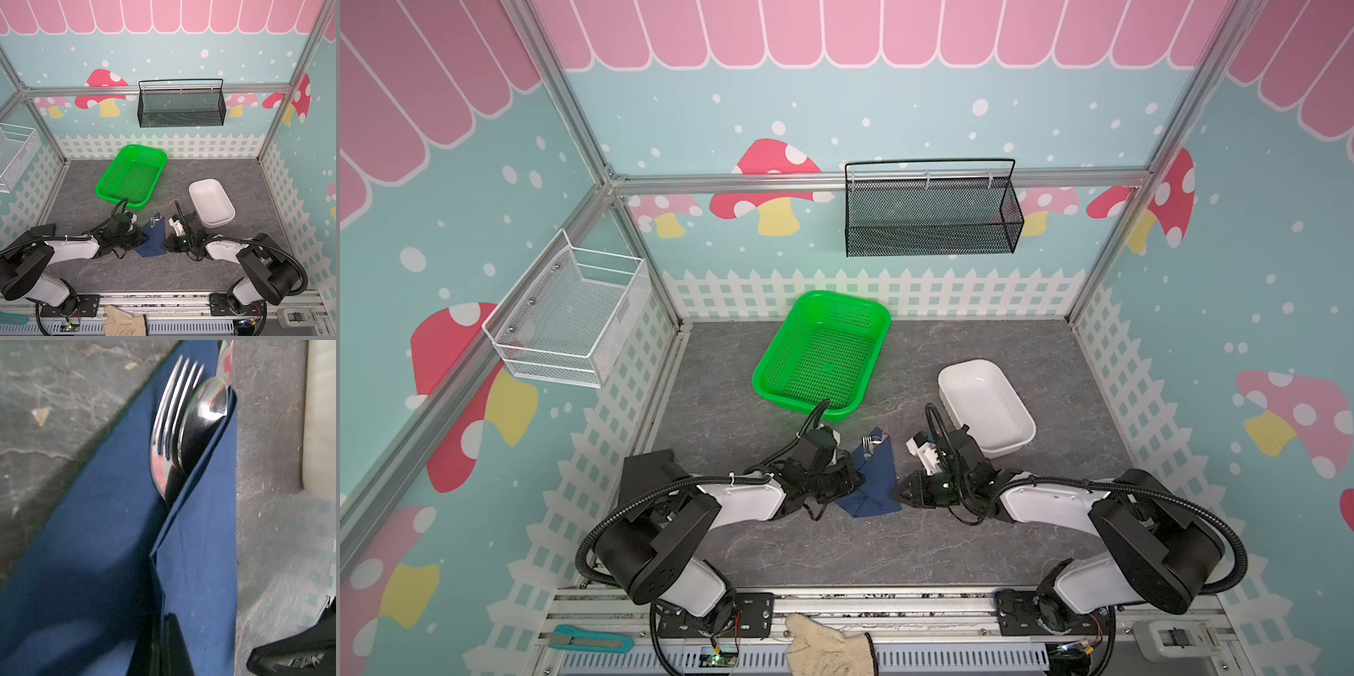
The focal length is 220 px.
<question>Using the camera on the wrist, should the hand be nudged up or down to point right at the fork at pixel (166, 421)?
[1] up
[2] down</question>
<answer>[1]</answer>
<question>Need to know: does aligning with the spoon at pixel (203, 417) require a leftward move of the jaws?
[1] Yes
[2] No</question>
<answer>[2]</answer>
<question>What's the along-axis gap between the gripper tips and the spoon at pixel (203, 417)?
[1] 3 centimeters
[2] 2 centimeters
[3] 6 centimeters</question>
<answer>[3]</answer>
